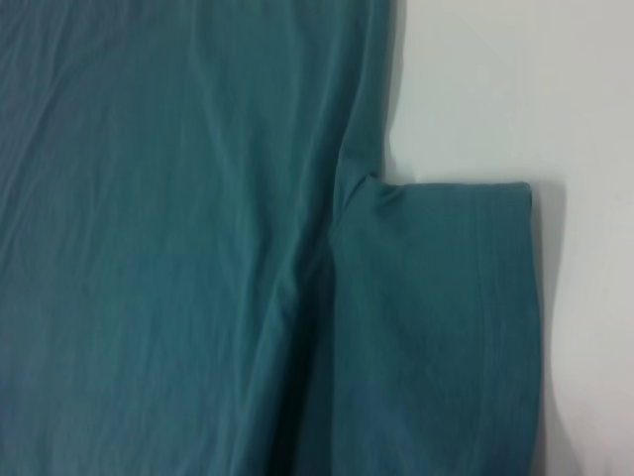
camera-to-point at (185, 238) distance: 35.0 cm.
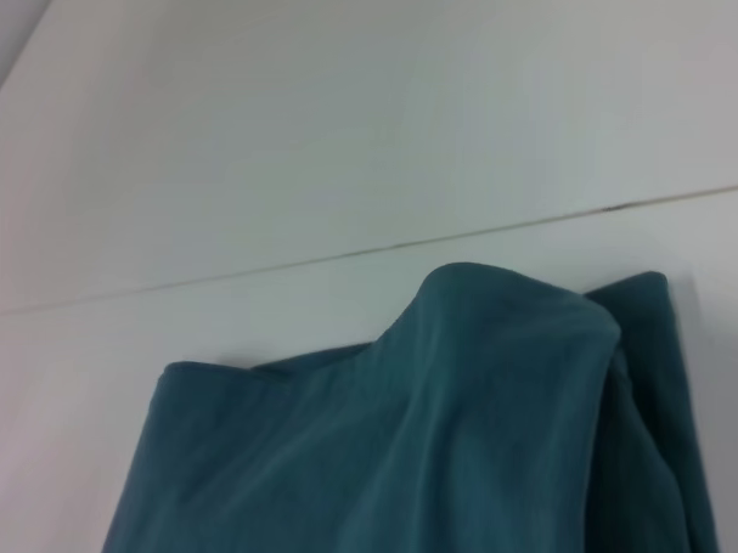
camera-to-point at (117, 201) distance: 57.5 cm.
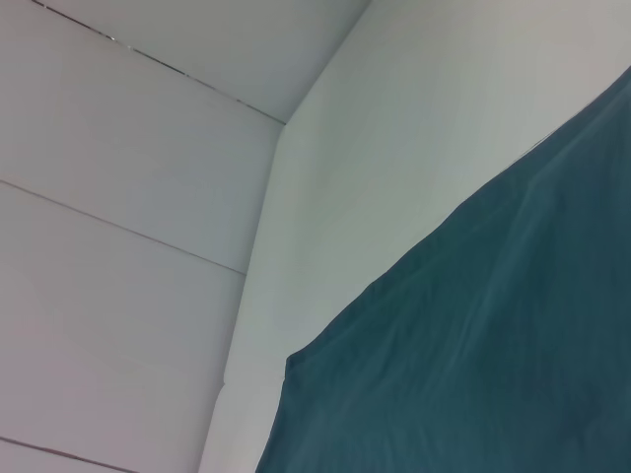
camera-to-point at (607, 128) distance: 38.3 cm.
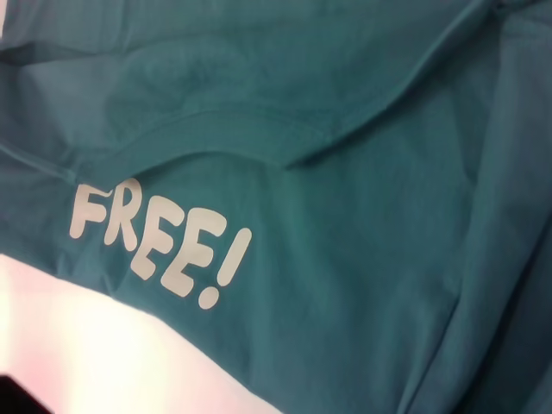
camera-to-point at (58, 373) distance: 40.9 cm.
